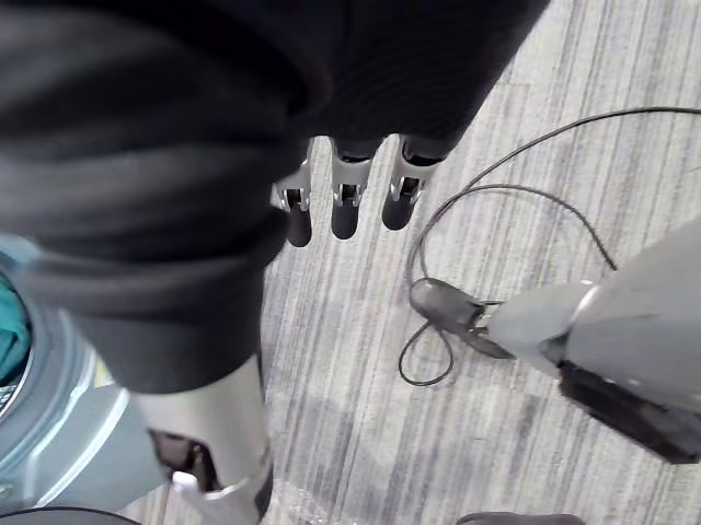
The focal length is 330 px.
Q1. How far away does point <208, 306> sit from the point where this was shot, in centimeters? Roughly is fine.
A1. 5 cm.

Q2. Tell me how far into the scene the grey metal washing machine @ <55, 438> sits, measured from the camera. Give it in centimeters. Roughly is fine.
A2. Depth: 45 cm.

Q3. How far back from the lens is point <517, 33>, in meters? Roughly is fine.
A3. Its depth is about 0.06 m.

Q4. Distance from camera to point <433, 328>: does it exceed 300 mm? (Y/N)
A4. Y

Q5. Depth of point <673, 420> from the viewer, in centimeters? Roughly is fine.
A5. I'd estimate 15 cm.

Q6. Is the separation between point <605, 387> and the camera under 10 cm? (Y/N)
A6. N

